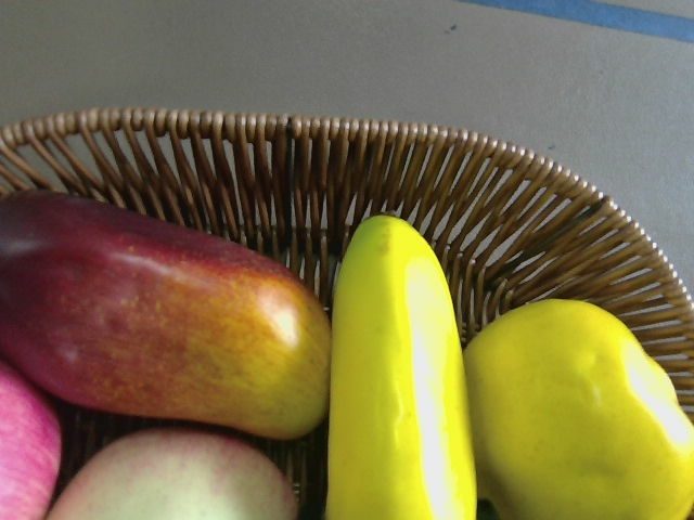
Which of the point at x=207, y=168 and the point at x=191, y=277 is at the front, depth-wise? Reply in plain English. the point at x=191, y=277
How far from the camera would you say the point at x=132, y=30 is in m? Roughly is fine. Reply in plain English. Maybe 0.20 metres.
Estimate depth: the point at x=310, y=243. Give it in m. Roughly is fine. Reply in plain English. Depth: 0.19 metres.
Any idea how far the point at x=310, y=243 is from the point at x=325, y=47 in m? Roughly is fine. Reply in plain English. Around 0.08 metres, point to point.
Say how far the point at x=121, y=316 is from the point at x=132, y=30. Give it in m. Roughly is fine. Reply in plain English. It comes to 0.12 metres.
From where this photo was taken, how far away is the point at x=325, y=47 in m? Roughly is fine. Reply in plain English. It's 0.20 metres away.
